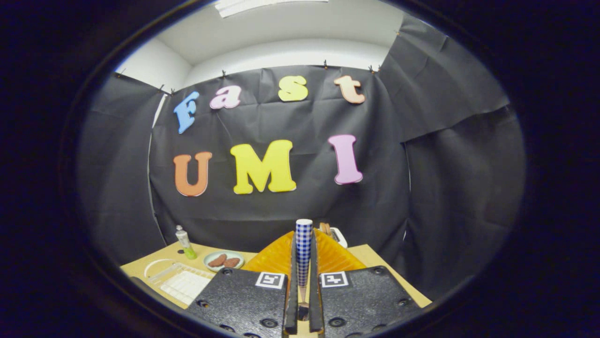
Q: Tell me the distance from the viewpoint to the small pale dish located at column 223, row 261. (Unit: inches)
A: It's 20.6 inches away.
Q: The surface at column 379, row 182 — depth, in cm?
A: 82.9 centimeters.
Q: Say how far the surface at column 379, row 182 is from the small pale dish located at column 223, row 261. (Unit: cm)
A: Looks like 98.7 centimeters.
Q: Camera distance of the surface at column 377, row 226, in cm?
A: Roughly 79.6 centimeters from the viewpoint.
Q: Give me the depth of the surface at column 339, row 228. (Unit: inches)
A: Approximately 31.2 inches.
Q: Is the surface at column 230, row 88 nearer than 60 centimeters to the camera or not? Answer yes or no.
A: No
